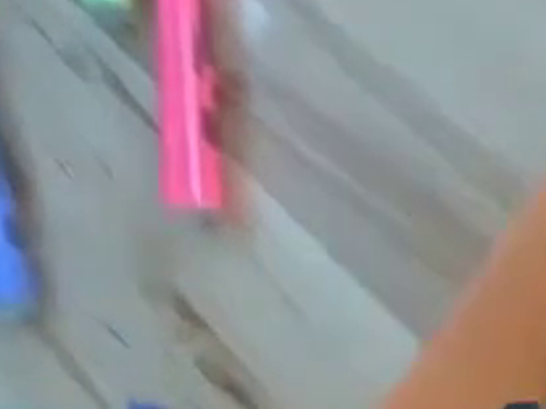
How far from the camera would you say the surface at column 183, row 294 is? Tell me briefly.
The depth is 28.7cm.
what is distance of the surface at column 489, row 62 to the camera
Tell me briefly.
It's roughly 24.3cm from the lens.
What's the depth of the surface at column 455, row 259 in this frame? Tell me briefly.
It's 23.6cm away.
is the surface at column 302, row 251 further away than 20cm from cam
(Y/N)
Y
How far away from the viewer does the surface at column 204, row 315 sit? Tell me briefly.
I'd say 28.1cm.
What's the depth of the surface at column 378, row 270 in this frame? Tell me briefly.
About 24.9cm.
